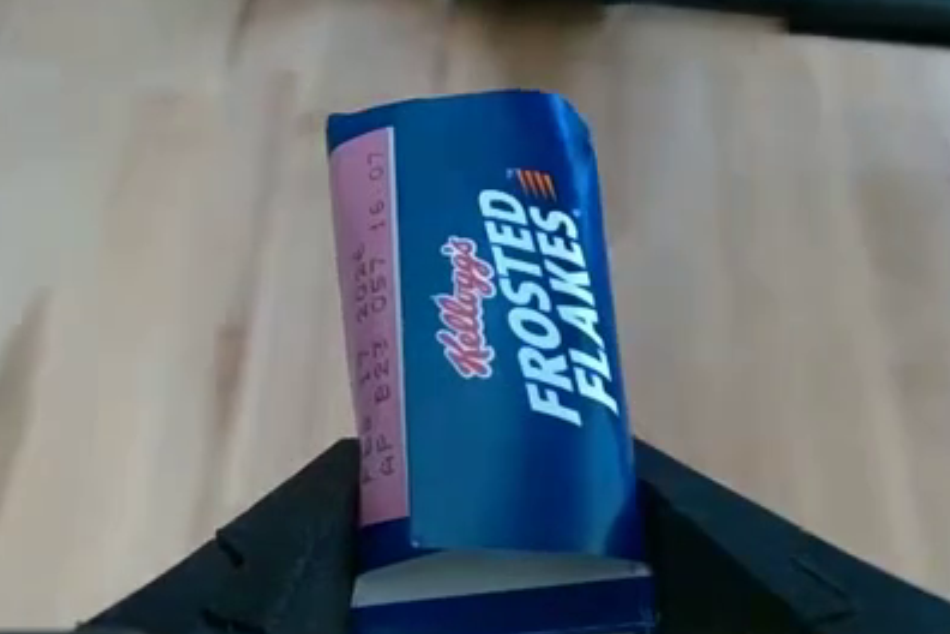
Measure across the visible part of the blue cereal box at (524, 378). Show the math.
True span ≈ 3.1 cm
Edges: (353, 387), (619, 374)
Span in the image = √((619 - 353)² + (387 - 374)²) = 266 px
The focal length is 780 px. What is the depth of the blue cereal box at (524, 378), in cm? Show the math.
Depth = focal length · true span / span in the image = 780 · 3.1 / 266 = 9.1 cm
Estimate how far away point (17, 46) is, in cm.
44.8
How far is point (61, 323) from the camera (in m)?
0.378
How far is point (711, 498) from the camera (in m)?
0.083
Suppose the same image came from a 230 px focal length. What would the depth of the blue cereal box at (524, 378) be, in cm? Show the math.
Depth = focal length · true span / span in the image = 230 · 3.1 / 266 = 2.7 cm
